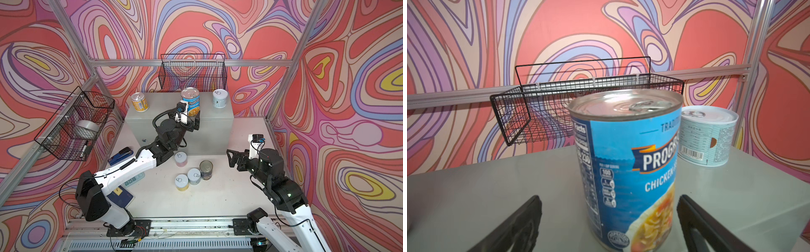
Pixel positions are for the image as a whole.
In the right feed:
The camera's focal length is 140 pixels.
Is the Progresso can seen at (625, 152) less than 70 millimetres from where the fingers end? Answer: yep
